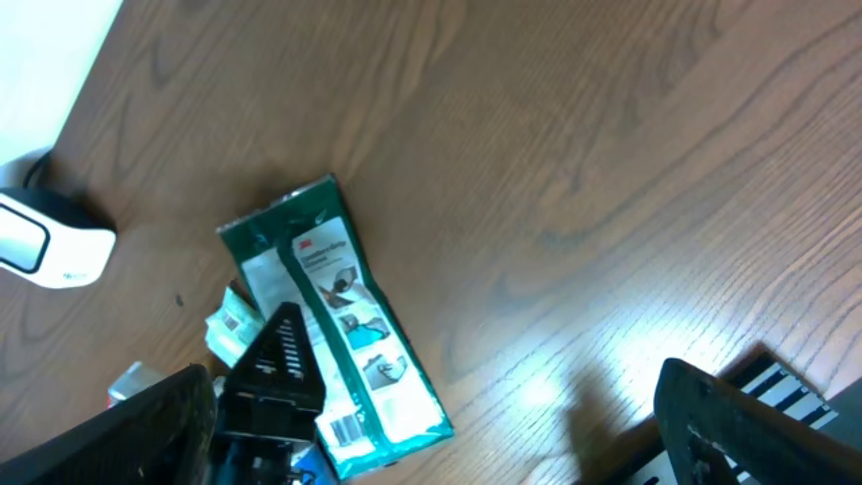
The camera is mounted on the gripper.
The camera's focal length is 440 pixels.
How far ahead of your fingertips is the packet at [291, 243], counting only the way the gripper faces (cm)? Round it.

35 cm

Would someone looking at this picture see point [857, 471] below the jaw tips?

Yes

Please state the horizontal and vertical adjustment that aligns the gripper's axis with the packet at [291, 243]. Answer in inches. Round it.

Left 6 in / down 5 in

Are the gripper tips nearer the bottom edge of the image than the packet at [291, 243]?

Yes

